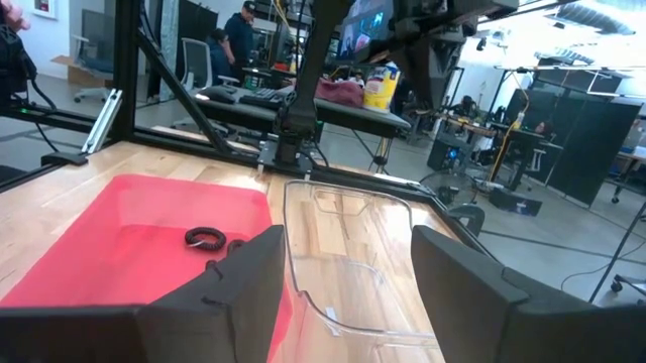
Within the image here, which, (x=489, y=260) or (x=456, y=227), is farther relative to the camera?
(x=456, y=227)

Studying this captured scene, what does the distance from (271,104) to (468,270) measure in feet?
3.785

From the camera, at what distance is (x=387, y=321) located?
370mm

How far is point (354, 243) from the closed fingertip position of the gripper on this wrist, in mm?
430

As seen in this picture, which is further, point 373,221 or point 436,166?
point 436,166

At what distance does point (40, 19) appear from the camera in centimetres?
415.3

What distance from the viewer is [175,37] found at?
12.356 feet

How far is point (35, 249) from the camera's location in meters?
0.343

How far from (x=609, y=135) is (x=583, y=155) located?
1.193 ft

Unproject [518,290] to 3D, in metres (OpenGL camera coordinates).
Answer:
(0.039, -0.021, -0.063)

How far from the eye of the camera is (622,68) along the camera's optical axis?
426.6 centimetres

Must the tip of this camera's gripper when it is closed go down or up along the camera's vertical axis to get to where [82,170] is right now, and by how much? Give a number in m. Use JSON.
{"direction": "up", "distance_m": 0.041}

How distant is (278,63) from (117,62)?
322.7 centimetres

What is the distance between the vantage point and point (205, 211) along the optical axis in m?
0.445

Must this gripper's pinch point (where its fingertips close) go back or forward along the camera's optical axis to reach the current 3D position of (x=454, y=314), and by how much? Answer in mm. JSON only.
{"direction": "back", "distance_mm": 30}

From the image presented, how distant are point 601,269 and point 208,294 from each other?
393.5 centimetres

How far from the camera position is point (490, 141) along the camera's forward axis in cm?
438.9

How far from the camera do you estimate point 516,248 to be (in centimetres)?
296.3

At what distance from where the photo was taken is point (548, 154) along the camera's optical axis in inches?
187.82

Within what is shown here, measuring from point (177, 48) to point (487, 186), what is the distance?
161.49 inches

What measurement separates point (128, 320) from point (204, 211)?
0.432 metres

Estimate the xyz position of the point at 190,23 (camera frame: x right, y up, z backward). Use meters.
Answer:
(-1.531, 1.909, -3.855)

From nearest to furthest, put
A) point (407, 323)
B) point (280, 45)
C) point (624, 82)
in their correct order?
point (407, 323) → point (280, 45) → point (624, 82)

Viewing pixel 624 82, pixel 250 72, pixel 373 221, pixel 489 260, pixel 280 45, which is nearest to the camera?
pixel 489 260

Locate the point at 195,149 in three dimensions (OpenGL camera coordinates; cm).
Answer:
(-27.9, 7.8, -73.4)

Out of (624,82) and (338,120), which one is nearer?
(338,120)

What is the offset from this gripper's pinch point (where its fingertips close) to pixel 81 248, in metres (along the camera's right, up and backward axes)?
(-0.231, -0.041, -0.191)
